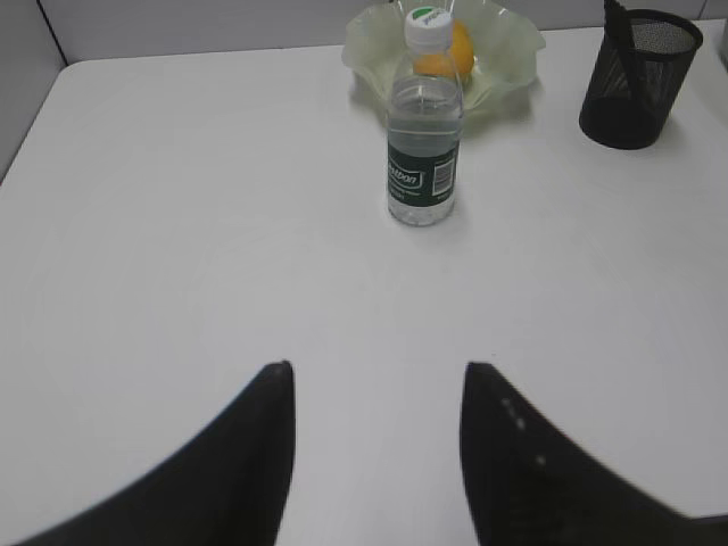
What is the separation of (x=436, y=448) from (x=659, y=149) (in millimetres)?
379

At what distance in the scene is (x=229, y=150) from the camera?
0.560 metres

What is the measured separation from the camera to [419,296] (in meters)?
0.432

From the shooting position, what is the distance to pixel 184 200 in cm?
51.2

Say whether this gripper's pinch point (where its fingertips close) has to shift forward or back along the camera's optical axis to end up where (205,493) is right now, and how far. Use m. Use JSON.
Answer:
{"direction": "back", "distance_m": 0.048}

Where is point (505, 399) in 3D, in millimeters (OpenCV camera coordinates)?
(25, 26, 98)

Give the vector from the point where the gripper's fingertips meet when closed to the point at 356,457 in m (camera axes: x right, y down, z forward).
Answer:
(-0.007, 0.092, 0.230)

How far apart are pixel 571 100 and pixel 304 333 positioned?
1.301 ft

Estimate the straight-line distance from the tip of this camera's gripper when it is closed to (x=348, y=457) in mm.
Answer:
248

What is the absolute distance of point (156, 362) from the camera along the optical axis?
399mm

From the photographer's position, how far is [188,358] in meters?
0.400

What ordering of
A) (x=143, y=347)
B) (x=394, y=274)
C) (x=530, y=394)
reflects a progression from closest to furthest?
(x=530, y=394), (x=143, y=347), (x=394, y=274)

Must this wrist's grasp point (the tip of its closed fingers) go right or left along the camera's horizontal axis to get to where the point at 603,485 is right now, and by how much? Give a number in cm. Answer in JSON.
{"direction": "right", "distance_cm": 2.9}

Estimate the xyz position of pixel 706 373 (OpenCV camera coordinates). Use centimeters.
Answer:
(23.3, 8.2, 38.5)

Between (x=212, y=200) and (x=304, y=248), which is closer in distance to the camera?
(x=304, y=248)

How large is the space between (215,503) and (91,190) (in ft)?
1.700

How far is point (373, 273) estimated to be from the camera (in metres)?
0.449

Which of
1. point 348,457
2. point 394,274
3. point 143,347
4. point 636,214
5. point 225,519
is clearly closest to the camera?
point 225,519

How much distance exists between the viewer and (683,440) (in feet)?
1.161

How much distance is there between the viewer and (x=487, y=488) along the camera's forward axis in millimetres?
98

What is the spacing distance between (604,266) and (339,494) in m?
0.271

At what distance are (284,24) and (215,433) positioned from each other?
0.660m

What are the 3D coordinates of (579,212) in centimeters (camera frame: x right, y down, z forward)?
(18.8, -3.6, 49.1)

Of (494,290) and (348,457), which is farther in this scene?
(494,290)

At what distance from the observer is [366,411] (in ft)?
1.215
